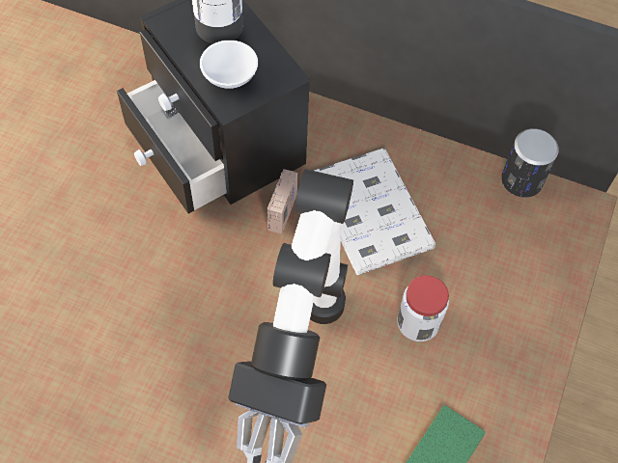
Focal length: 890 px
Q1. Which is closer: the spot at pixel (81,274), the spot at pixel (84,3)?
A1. The spot at pixel (81,274), I think.

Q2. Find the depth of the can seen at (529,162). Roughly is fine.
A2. Around 147cm.

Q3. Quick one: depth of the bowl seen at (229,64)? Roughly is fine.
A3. 139cm, roughly.

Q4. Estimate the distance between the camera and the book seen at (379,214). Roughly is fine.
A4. I'd estimate 152cm.

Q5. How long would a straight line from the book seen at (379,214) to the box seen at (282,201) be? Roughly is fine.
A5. Somewhere around 17cm.

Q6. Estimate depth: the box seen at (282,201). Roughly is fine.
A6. Looks like 146cm.

